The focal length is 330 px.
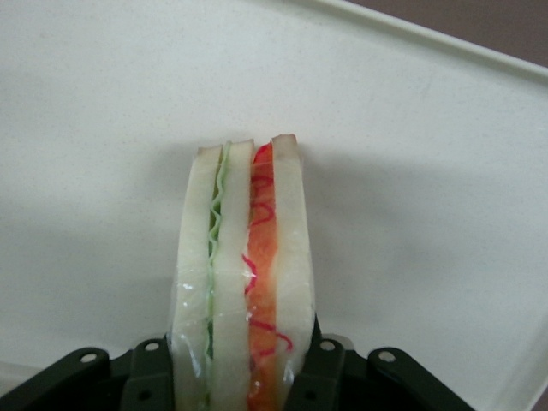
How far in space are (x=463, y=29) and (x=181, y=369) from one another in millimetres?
188

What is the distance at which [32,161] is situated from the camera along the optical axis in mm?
170

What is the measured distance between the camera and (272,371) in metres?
0.106

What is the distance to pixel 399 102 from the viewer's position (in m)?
0.165

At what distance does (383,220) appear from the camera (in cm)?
18.5

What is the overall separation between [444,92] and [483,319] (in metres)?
0.143

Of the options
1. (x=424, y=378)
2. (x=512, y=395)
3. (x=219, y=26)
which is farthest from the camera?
(x=512, y=395)

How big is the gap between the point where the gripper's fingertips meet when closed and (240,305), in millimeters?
58

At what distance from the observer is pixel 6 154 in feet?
0.552

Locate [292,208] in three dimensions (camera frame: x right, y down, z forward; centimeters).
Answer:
(0.6, -0.1, 12.6)

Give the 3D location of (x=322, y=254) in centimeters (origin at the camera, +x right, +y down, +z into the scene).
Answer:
(2.6, 2.6, 19.1)

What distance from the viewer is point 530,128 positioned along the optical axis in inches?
6.68

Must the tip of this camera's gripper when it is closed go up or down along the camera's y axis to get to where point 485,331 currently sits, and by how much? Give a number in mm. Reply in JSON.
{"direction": "down", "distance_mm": 25}

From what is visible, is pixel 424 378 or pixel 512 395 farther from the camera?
pixel 512 395

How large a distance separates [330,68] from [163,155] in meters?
0.094

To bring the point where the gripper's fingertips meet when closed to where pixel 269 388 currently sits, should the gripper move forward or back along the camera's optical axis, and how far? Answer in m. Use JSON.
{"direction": "back", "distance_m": 0.058}

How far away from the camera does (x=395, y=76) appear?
162mm

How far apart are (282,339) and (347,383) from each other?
24mm

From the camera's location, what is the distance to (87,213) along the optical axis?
0.180 meters

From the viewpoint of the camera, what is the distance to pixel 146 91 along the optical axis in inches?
6.35

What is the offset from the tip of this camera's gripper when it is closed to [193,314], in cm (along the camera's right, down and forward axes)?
(-1.5, -1.8, -5.4)

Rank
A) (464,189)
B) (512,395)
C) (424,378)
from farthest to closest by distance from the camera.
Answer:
(512,395)
(464,189)
(424,378)

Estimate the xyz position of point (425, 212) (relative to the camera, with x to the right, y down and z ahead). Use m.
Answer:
(0.083, 0.002, 0.184)

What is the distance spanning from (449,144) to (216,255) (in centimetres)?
13.5

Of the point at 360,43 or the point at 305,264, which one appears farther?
the point at 360,43

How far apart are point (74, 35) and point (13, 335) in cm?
17.8

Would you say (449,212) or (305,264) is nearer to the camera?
(305,264)
